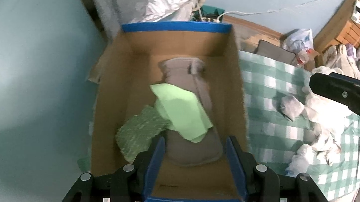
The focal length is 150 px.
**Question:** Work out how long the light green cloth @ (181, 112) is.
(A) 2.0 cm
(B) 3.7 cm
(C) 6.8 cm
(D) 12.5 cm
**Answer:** (D)

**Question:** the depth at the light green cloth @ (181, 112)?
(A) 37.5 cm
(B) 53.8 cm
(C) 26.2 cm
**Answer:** (C)

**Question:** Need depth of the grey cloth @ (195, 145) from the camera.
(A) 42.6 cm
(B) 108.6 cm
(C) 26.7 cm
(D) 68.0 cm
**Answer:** (C)

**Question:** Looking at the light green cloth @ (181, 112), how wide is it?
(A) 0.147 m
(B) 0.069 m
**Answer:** (B)

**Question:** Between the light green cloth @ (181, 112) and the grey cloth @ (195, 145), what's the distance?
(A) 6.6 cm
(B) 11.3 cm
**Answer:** (A)

